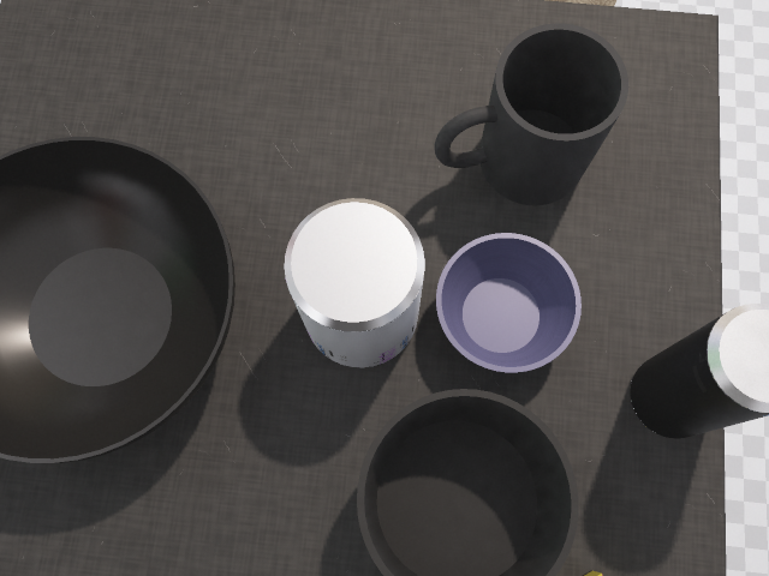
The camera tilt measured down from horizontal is 74 degrees.
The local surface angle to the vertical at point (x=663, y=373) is 0 degrees.
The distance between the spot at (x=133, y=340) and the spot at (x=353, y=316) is 7in.
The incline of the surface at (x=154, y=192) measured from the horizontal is 50 degrees.
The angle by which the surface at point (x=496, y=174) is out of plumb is 1 degree.
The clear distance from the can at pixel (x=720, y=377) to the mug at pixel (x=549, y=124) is 5in.
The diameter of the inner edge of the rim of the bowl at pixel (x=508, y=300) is 3in.
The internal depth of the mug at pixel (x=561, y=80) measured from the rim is 4in.
